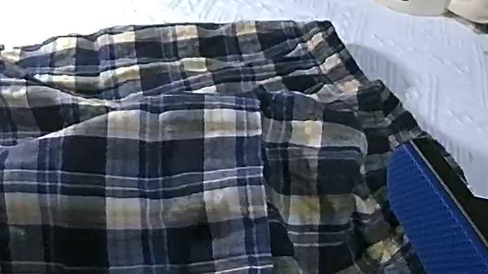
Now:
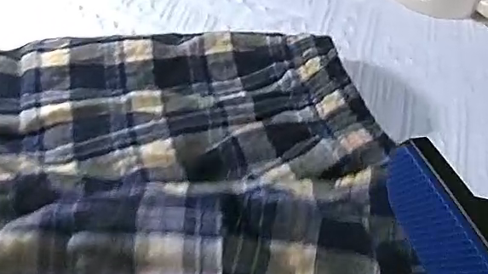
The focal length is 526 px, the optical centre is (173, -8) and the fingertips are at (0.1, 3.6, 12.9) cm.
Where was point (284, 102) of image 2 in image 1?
[296, 64]
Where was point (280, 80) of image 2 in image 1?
[293, 50]
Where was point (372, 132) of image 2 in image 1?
[362, 81]
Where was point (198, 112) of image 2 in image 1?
[233, 69]
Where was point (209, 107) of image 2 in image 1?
[241, 67]
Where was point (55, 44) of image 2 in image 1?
[122, 29]
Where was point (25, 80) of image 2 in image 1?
[101, 52]
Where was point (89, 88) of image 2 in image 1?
[151, 57]
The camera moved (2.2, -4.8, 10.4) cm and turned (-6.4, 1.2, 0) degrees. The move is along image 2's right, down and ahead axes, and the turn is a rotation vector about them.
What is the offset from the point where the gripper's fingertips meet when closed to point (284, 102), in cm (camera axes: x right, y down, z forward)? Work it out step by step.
In image 1: (296, 64)
Lens distortion: small
With the camera's turn undone = (296, 64) rotated by (6.4, -1.2, 0) degrees = (283, 5)
Shift in y = 5 - 102 = -97 px
Pixels from centre = 5 - (-8) = 13 px
Depth = (focal length × move down - pixels from centre × move ahead) / shift = (526 × (-4.8) - 13 × 10.4) / (-97) = (-2524.8 - 135.2) / (-97) = -2660 / (-97) = 27.4 cm
Right of the camera ≈ 6.0 cm
Down from the camera ≈ 5.9 cm
From the fingertips = (right, down, depth) - fingertips = (6.0, 5.9, 27.4) - (0.1, 3.6, 12.9) = (5.9, 2.3, 14.5) cm
Between the fingers? no
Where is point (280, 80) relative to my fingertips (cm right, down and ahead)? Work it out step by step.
In image 1: (293, 50)
Lens distortion: small
With the camera's turn undone = (293, 50) rotated by (6.4, -1.2, 0) degrees = (281, -9)
Shift in y = -9 - 80 = -89 px
Pixels from centre = -9 - (-8) = -1 px
Depth = (focal length × move down - pixels from centre × move ahead) / shift = (526 × (-4.8) - (-1) × 10.4) / (-89) = (-2524.8 - (-10.4)) / (-89) = -2514.4 / (-89) = 28.3 cm
Right of the camera ≈ 5.9 cm
Down from the camera ≈ 4.8 cm
From the fingertips = (right, down, depth) - fingertips = (5.9, 4.8, 28.3) - (0.1, 3.6, 12.9) = (5.8, 1.2, 15.4) cm
Between the fingers? no
